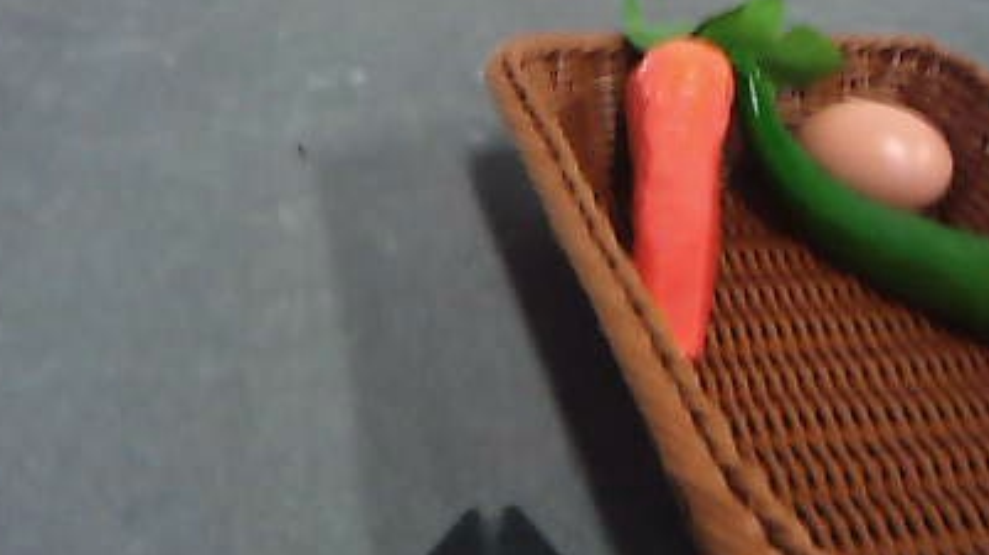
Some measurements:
quick one: does the brown wicker basket located at (945,526) move right or left to get to the carrot?
=> Left
Which horizontal direction in the frame leads the carrot to the egg?
=> Right
Answer up or down. In the frame, which way is the brown wicker basket located at (945,526) from the egg?
=> Down
Vertically in the image, from the brown wicker basket located at (945,526) to the carrot: up or down?
=> Up
